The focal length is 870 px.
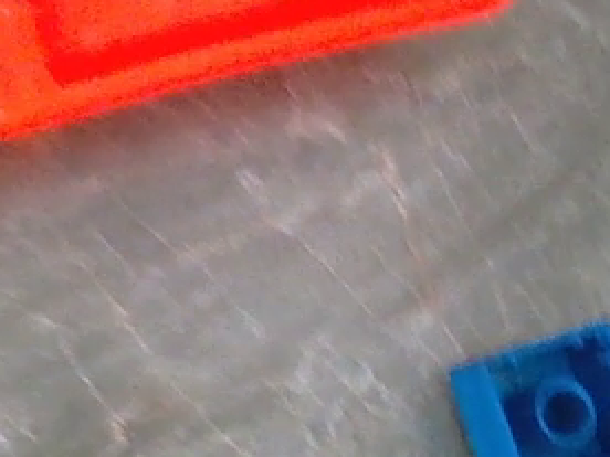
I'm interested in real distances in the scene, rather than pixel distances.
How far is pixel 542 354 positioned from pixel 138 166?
10.0 centimetres

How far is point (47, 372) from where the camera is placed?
18.4 cm

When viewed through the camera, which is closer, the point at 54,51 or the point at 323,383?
the point at 54,51

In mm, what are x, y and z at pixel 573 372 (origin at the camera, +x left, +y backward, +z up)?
(-59, -197, -32)

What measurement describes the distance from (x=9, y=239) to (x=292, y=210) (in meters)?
0.066

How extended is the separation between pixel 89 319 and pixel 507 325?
0.099 m

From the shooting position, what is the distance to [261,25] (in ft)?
0.584

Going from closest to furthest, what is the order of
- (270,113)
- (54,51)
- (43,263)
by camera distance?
(54,51) < (43,263) < (270,113)

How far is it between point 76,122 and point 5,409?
6.7 cm

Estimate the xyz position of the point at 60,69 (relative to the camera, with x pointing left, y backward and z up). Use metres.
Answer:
(0.047, -0.163, 0.030)

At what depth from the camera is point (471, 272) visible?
21.4 cm

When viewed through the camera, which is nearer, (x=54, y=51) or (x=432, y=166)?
(x=54, y=51)

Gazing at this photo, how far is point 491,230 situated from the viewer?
218 mm

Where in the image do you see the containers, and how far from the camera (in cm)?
(208, 14), 17.4 cm

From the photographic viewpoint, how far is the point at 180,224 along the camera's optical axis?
0.200 m

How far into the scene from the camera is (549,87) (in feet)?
0.762

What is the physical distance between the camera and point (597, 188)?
22.8 cm

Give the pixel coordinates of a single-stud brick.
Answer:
(553, 416)

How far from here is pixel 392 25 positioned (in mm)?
193
